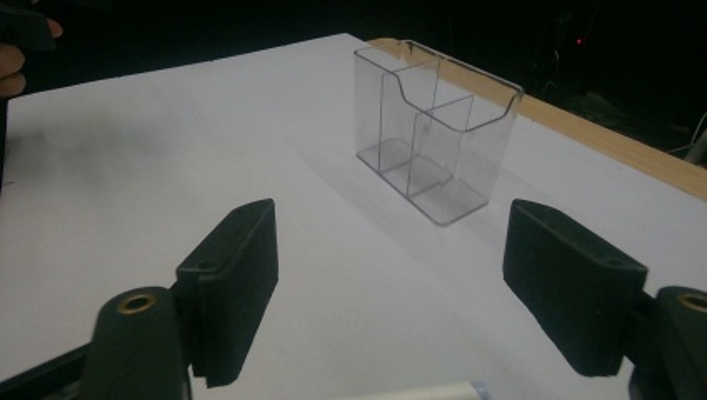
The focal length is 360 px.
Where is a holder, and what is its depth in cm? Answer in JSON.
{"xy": [432, 129], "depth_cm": 25.1}
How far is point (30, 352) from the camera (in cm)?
20.6
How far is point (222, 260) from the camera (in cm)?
6.8
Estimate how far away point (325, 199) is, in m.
0.32
